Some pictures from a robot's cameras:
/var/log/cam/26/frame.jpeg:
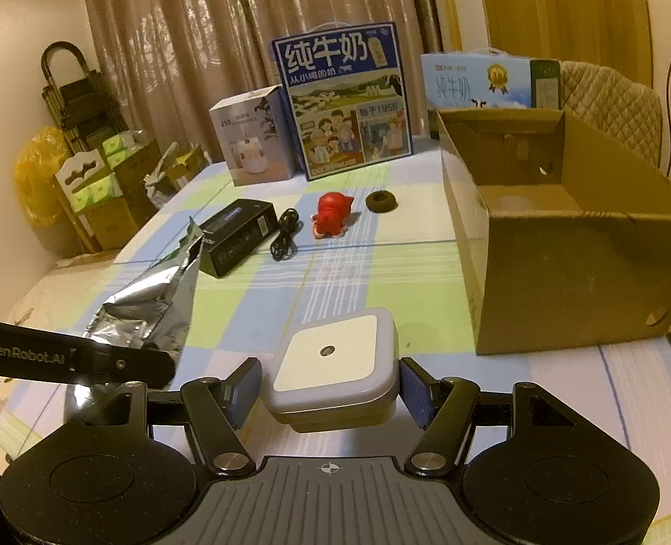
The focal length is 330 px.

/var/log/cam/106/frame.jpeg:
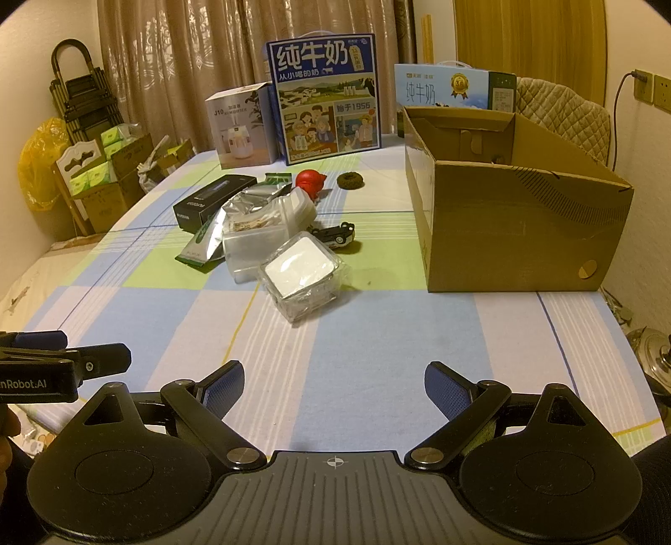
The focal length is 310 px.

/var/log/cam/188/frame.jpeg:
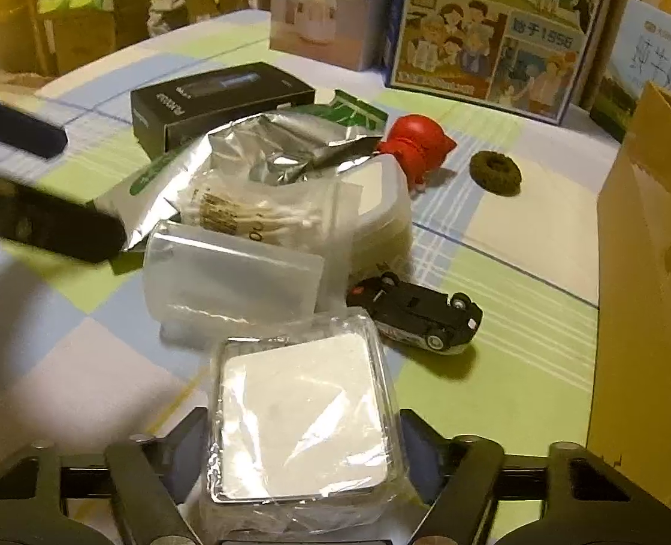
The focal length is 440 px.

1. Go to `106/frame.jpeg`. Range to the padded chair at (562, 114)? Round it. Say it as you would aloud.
fifty-eight centimetres
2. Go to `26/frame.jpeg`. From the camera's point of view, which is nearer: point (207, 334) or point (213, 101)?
point (207, 334)
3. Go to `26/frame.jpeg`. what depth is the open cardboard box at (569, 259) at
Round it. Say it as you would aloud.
eighteen centimetres
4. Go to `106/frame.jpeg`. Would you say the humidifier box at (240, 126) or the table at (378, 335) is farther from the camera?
the humidifier box
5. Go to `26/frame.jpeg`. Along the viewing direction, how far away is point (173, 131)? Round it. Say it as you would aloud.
one hundred sixty-four centimetres
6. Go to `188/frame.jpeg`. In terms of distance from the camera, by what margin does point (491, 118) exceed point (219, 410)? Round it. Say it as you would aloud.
thirty-two centimetres
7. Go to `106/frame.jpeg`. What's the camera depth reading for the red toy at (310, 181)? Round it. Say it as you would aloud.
forty-six centimetres
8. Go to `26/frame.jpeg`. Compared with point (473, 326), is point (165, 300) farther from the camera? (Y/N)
N
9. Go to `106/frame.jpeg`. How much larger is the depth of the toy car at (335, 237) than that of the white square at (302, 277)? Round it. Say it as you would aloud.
seven centimetres
